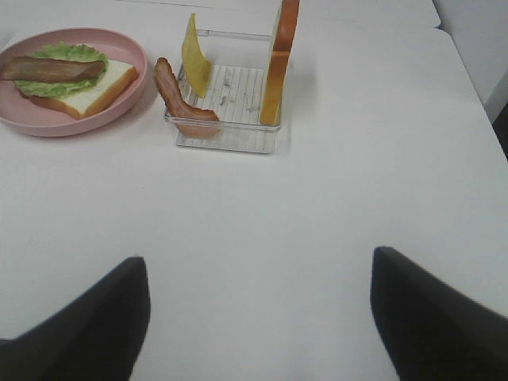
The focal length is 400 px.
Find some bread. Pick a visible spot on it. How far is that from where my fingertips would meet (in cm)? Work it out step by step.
Where the fingertips would meet: pixel (255, 279), depth ≈ 12.0 cm
Bread: pixel (87, 102), depth ≈ 48.0 cm
Forward = object depth - fingertip depth = 48.0 - 12.0 = 36.0 cm
Right of the fingertips ≈ -20.1 cm
Down from the fingertips ≈ -11.9 cm
Distance = sqrt(forward^2 + right^2 + down^2) = sqrt(36.0^2 + (-20.1)^2 + (-11.9)^2) = 42.9 cm
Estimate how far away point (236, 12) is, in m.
0.675
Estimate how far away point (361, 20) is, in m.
0.676
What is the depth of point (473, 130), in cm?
51.2
